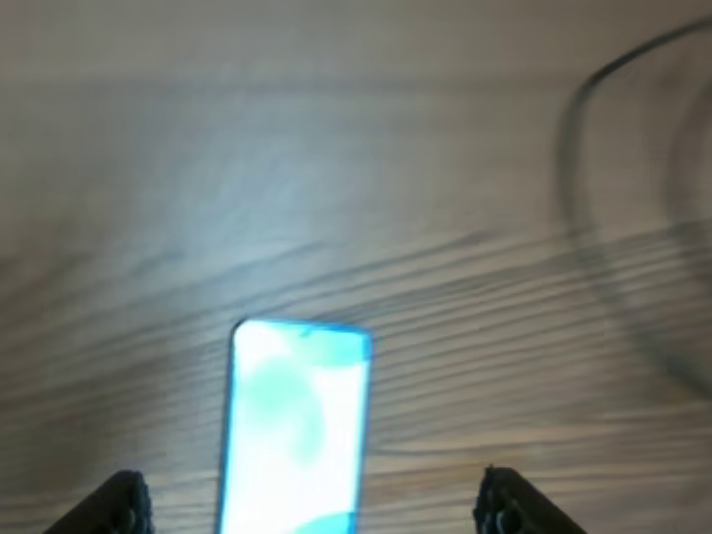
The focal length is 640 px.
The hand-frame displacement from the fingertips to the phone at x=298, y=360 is 3 millimeters to the right, 118 millimeters down and 219 millimeters forward.
